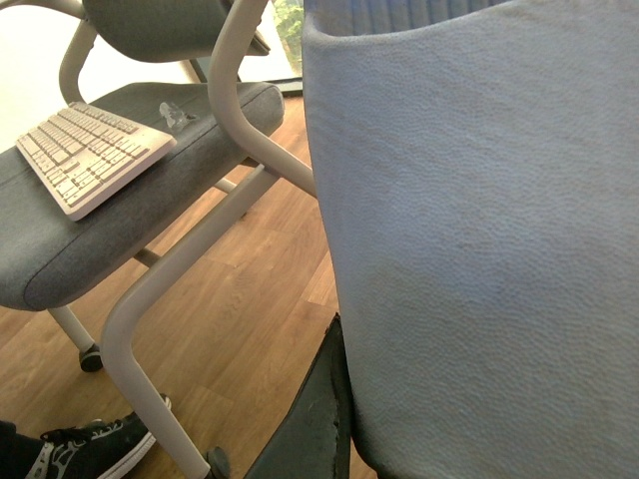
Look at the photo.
* **camera range to the point at (56,354):** 94.7 cm
* **the point at (234,259) or the point at (170,366) in front:** the point at (170,366)
* **the point at (174,312) z-depth:** 93.5 cm
* **the point at (368,414) z distance from camera:** 7.1 cm
* **distance from camera to the point at (176,397):** 74.8 cm
* **depth of the point at (408,330):** 6.1 cm
* **measured distance the point at (368,414) to the point at (170,366):** 83.6 cm
